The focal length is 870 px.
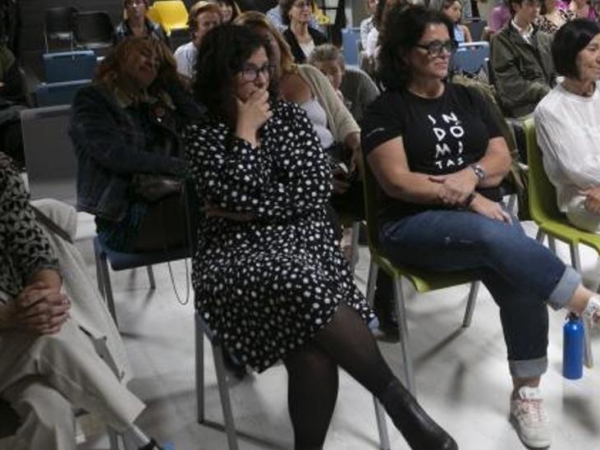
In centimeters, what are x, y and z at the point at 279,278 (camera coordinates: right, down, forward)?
(-5, 13, 207)

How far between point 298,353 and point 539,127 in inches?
45.5

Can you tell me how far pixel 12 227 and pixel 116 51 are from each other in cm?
112

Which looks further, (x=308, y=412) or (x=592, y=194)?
(x=592, y=194)

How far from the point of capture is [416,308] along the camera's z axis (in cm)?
326

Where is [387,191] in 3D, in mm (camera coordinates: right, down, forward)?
(246, -94, 2463)

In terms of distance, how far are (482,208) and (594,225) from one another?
1.44ft

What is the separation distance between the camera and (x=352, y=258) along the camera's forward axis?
333 cm

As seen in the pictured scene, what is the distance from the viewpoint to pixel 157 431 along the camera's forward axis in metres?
2.50

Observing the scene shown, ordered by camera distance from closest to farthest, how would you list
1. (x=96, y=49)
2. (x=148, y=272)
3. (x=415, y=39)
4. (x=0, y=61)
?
(x=415, y=39)
(x=148, y=272)
(x=0, y=61)
(x=96, y=49)

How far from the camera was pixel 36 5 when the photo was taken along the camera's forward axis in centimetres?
992

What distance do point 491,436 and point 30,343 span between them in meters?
1.23

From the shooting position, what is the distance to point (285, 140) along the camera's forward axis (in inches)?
92.9

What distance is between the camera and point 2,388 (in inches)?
70.2

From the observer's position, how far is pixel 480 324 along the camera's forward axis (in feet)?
10.1

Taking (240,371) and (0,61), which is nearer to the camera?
(240,371)

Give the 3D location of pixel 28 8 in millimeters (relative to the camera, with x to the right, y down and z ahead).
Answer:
(-2961, -2367, 9825)

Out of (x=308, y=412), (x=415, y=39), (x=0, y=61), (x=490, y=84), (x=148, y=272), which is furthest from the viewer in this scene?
(x=0, y=61)

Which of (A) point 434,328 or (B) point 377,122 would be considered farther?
(A) point 434,328

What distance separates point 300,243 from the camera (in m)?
2.27

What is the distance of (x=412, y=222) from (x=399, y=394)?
1.81 ft

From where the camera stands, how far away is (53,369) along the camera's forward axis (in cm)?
180

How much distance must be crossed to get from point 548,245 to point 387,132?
127cm
